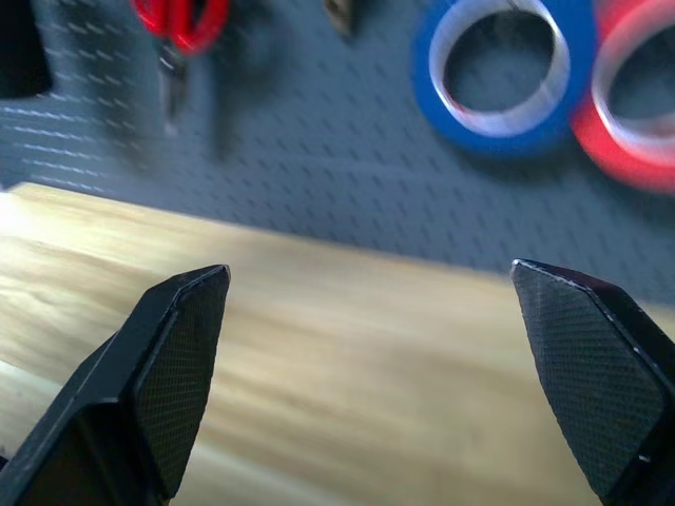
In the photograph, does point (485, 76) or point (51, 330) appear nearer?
point (485, 76)

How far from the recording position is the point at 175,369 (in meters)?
0.070

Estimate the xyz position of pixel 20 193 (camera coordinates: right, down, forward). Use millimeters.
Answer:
(-430, -82, 572)

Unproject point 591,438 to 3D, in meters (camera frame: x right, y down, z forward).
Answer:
(0.046, 0.033, 0.073)

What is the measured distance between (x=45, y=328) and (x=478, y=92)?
0.420m

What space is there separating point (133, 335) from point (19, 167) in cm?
72.6

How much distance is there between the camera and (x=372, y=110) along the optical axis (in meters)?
0.352

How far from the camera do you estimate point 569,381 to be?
0.079 m

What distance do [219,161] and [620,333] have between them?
44.7 cm

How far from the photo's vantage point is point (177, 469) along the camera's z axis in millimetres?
71

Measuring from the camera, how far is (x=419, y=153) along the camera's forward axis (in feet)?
1.179

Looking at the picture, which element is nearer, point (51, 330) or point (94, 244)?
point (51, 330)

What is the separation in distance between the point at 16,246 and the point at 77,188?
0.464 ft

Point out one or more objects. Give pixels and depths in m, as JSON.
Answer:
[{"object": "blue tape", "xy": [501, 79], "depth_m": 0.290}]

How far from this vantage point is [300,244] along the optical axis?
1.377ft

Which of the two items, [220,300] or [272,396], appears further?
[272,396]

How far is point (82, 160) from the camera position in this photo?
559 millimetres

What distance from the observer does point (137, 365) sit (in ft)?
0.201
